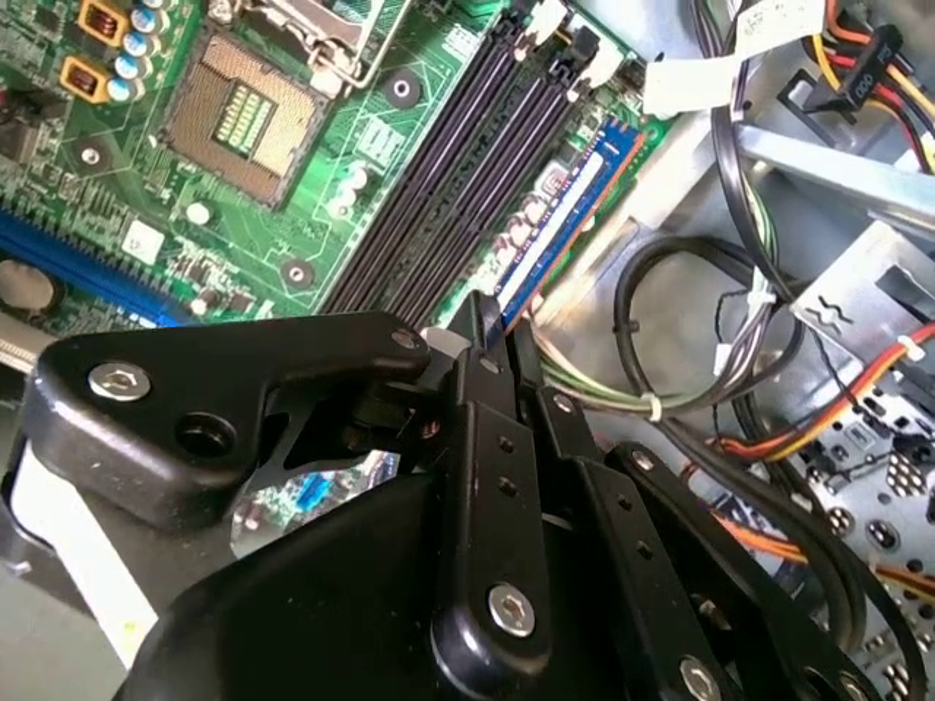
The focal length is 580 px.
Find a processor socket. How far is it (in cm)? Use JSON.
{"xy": [240, 108], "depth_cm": 18.4}
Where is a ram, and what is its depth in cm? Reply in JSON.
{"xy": [574, 203], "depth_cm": 19.7}
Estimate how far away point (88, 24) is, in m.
0.17
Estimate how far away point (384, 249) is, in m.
0.20
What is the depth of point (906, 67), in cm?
17.6
